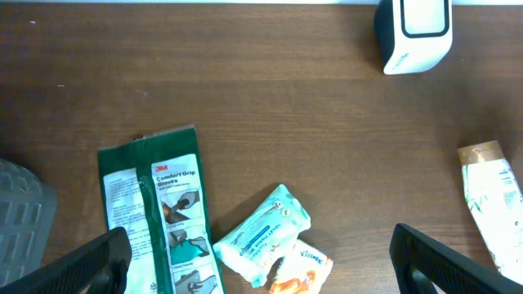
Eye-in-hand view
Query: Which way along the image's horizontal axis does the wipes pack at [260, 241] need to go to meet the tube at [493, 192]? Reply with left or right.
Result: right
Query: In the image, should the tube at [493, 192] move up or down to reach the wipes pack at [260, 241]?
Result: down
